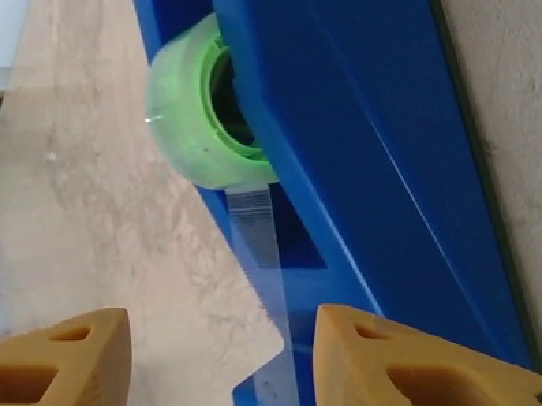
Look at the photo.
From the end effector fingertips to the green roll near [198, 105] it is 51mm.
To be level with the blue tape dispenser near [333, 58], the gripper must still advance 53mm.
Getting the TCP in line with the blue tape dispenser near [333, 58] takes 25mm right and 32mm up.
